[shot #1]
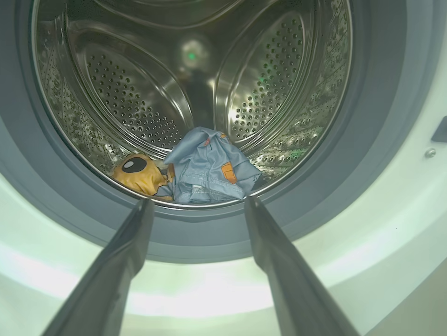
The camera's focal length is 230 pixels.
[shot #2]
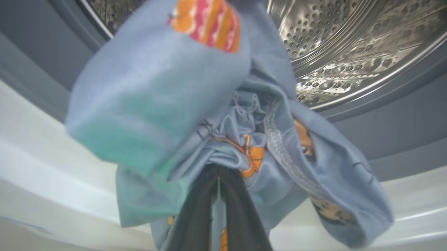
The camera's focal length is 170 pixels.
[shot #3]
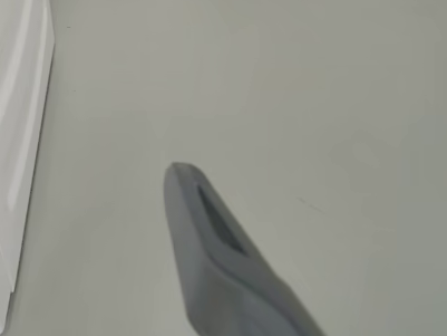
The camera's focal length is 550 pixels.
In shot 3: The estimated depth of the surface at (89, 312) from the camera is 45.2 cm.
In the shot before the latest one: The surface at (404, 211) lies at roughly 12.9 cm from the camera.
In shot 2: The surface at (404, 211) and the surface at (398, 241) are 3.8 cm apart.
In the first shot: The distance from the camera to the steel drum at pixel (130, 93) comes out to 50.3 cm.
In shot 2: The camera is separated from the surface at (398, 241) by 14.0 cm.
